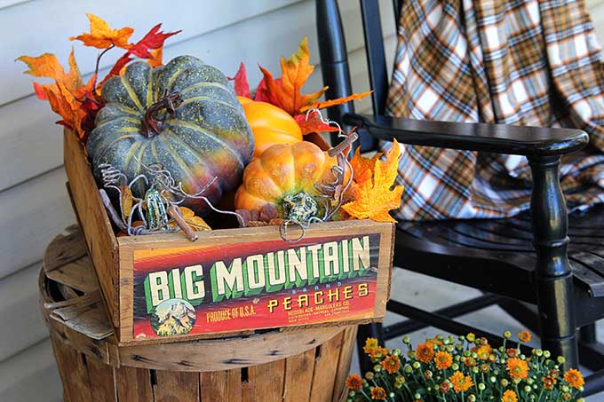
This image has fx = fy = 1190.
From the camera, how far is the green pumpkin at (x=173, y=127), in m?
around 1.54 m
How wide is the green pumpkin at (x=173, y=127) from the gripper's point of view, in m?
around 0.20 m
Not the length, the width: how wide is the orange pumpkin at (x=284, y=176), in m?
around 0.14 m
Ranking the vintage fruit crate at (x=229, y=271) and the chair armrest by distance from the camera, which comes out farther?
the chair armrest
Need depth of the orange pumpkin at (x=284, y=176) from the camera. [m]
around 1.49 m
